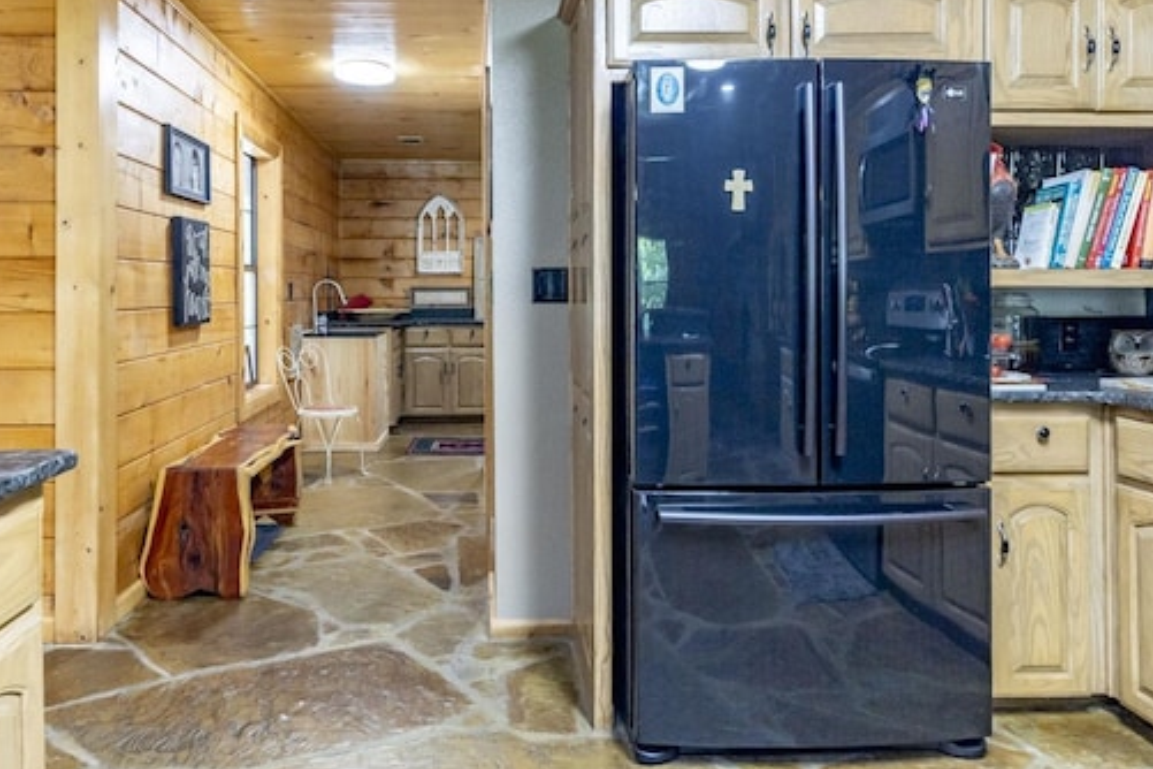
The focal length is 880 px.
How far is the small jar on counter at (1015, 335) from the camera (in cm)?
272.9
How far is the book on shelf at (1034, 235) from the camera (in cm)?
256.6
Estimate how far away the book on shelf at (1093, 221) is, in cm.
250.6
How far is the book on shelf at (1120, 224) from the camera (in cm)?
248.6
